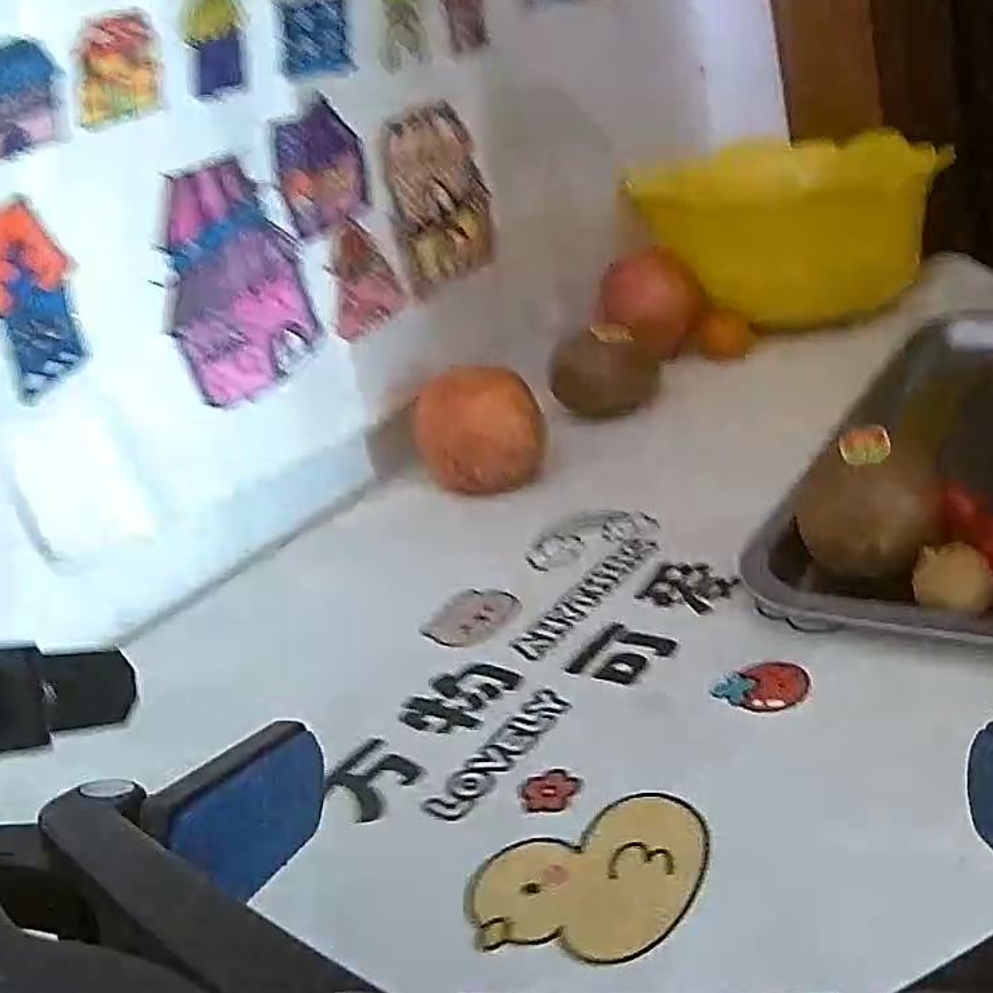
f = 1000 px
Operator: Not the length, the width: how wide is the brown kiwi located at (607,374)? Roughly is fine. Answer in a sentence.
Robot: Edge to edge, the brown kiwi located at (607,374) spans 2 inches.
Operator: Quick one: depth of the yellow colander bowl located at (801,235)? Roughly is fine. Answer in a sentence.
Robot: Seen from the camera, the yellow colander bowl located at (801,235) lies at a depth of 22 inches.
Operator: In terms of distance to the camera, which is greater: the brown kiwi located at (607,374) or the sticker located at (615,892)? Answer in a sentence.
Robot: Between the brown kiwi located at (607,374) and the sticker located at (615,892), the object deeper in the scene is the brown kiwi.
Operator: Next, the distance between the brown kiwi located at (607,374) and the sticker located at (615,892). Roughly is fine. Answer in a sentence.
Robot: The segment joining the brown kiwi located at (607,374) and the sticker located at (615,892) has a length of 13 inches.
